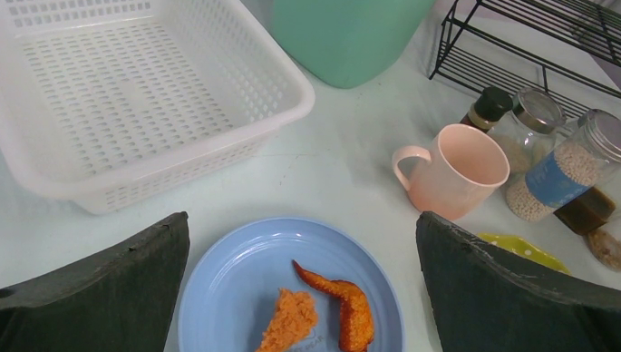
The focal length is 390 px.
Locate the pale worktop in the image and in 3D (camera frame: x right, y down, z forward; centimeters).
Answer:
(327, 158), at (2.1, -2.2, 48.7)

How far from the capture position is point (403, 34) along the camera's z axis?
1.733 feet

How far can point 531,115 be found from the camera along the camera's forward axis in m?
0.48

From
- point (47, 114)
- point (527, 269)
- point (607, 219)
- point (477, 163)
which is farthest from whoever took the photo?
point (607, 219)

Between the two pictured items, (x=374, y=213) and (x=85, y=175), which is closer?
(x=85, y=175)

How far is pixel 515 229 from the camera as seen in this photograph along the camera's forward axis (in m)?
0.50

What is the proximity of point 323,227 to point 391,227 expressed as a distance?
0.10 meters

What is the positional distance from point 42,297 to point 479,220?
19.63 inches

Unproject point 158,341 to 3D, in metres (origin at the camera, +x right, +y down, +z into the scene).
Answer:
(-0.046, 0.050, 0.118)

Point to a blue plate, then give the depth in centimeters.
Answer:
[219, 298], 34.6 centimeters

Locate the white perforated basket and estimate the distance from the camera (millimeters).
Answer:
[264,73], 427 millimeters

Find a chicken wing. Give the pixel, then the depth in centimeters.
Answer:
[349, 312], 35.6 centimeters

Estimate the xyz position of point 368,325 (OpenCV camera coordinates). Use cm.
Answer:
(5.3, 13.5, 35.5)

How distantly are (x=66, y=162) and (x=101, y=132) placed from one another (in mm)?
51

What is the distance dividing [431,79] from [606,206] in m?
0.31

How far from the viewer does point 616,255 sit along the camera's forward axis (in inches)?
19.51

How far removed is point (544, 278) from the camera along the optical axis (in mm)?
83

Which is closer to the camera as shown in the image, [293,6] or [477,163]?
[477,163]

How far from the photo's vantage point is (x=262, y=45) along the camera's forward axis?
16.52 inches

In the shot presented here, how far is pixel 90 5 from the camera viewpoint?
0.49 meters

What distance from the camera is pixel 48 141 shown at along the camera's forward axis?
15.28 inches
